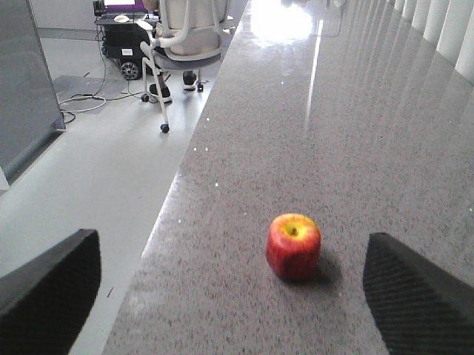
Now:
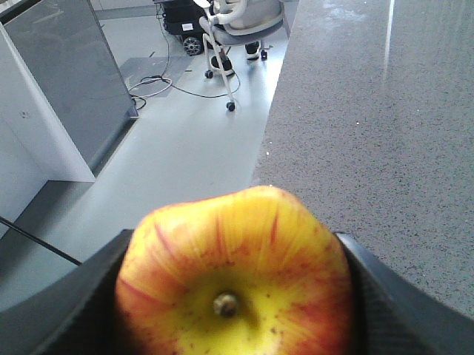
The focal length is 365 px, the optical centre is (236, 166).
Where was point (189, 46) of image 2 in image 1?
[127, 70]
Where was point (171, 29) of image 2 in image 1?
[110, 53]
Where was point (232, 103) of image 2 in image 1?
[166, 125]
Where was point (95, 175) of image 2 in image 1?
[10, 183]
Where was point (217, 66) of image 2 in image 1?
[155, 92]
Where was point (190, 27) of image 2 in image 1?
[130, 53]
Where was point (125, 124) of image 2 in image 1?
[50, 136]
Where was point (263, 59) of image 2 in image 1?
[199, 91]
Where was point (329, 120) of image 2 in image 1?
[260, 109]
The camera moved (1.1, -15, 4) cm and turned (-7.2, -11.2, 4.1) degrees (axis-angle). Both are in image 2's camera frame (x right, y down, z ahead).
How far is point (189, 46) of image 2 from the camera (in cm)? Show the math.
Same point in image 1: (127, 70)
Lens distortion: small
With the camera's turn undone = (127, 70) rotated by (7.2, 11.2, -4.1) degrees = (190, 30)
Disparity in y = 30 - 46 = -16 px
Pixels from centre = 30 - 166 = -136 px
Depth = (focal length × move down - pixels from centre × move ahead) / disparity = (365 × (-15) - (-136) × 4) / (-16) = (-5475 - (-544)) / (-16) = -4931 / (-16) = 308.2 cm
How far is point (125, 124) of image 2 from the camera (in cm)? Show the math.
Same point in image 1: (50, 136)
Lens distortion: small
With the camera's turn undone = (50, 136) rotated by (7.2, 11.2, -4.1) degrees = (128, 103)
Disparity in y = 103 - 124 = -21 px
Pixels from centre = 103 - 166 = -63 px
Depth = (focal length × move down - pixels from centre × move ahead) / disparity = (365 × (-15) - (-63) × 4) / (-21) = (-5475 - (-252)) / (-21) = -5223 / (-21) = 248.7 cm
